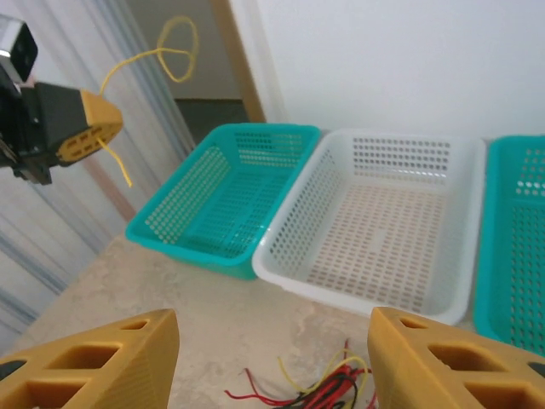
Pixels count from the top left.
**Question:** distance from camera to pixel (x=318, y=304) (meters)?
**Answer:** 0.508 m

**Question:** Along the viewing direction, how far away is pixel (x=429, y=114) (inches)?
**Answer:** 24.9 in

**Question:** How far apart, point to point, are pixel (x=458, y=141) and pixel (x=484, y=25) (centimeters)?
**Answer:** 17.1 cm

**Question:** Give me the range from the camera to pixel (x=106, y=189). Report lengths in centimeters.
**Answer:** 79.6 cm

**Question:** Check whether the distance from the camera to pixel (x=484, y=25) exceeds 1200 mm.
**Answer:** no

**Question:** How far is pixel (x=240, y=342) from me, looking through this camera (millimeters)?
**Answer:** 498 mm

